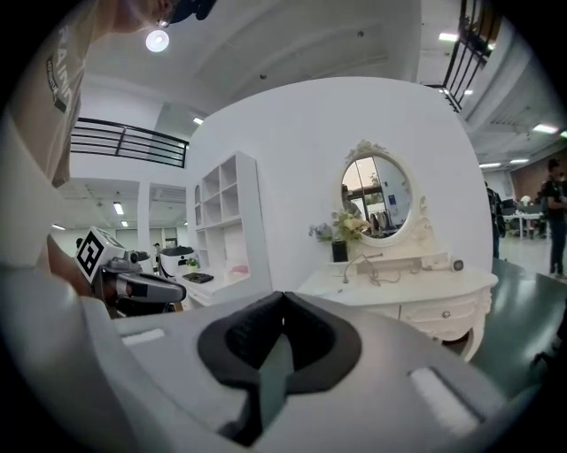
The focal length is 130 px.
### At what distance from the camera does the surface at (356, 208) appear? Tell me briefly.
About 86.2 cm from the camera.

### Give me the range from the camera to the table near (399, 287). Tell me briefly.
Close to 48.0 cm.

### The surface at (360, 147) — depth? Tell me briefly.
Its depth is about 77.7 cm.

